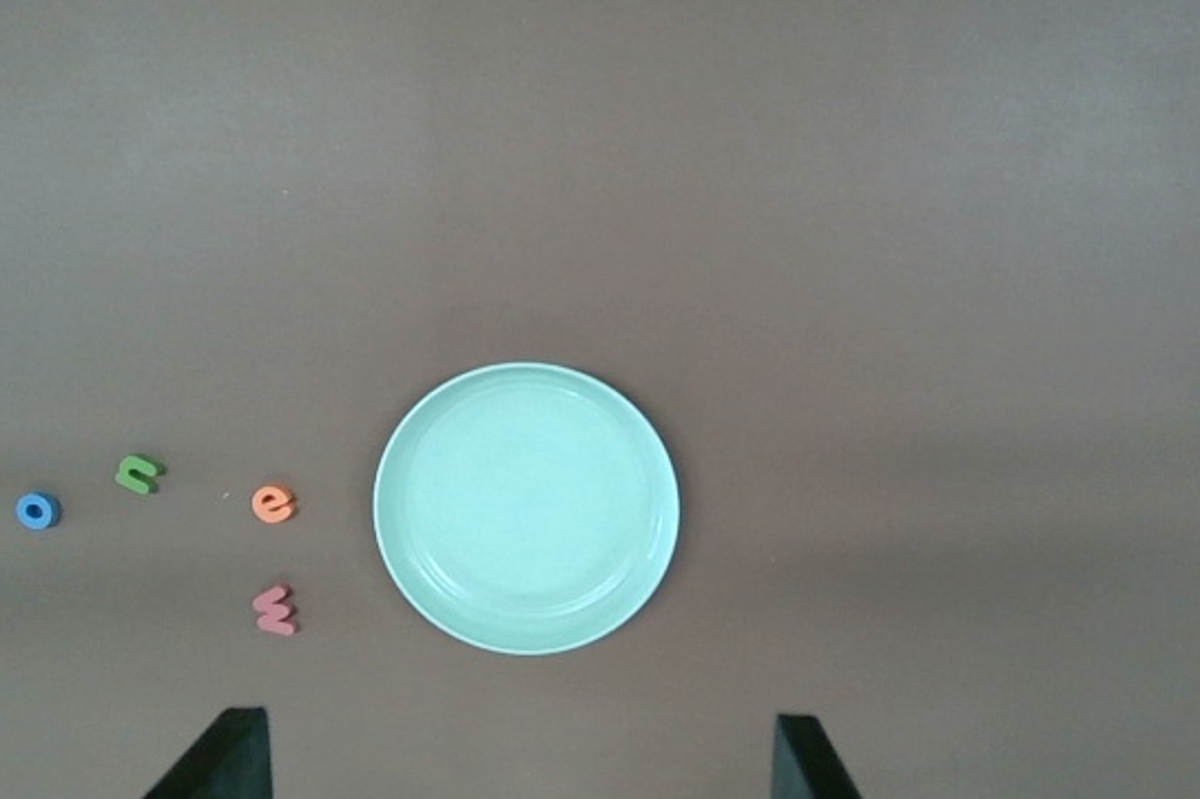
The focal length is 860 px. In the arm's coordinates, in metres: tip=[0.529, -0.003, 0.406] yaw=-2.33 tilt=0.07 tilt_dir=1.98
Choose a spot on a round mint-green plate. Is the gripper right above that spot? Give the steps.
Round mint-green plate: at (528, 485)
Where the gripper would land: (578, 404)
Offset right in the image: about -0.035 m
Offset up in the image: about -0.056 m
Image right, in the arm's axes = (cos(yaw), sin(yaw)) = (cos(-2.33), sin(-2.33)) = (-0.688, -0.725)
Image up, in the arm's axes = (-sin(yaw), cos(yaw)) = (0.725, -0.688)
Move = offset right * image right + offset up * image up = -0.035 * (-0.688, -0.725) + (-0.056) * (0.725, -0.688) = (-0.017, 0.064) m
Target = tip + move = (0.529, -0.003) + (-0.017, 0.064) = (0.512, 0.061) m
Length of the move = sqrt((-0.017)^2 + 0.064^2) = 0.066 m
Lined up (within 0.02 m)? 0.066 >= 0.02, so no
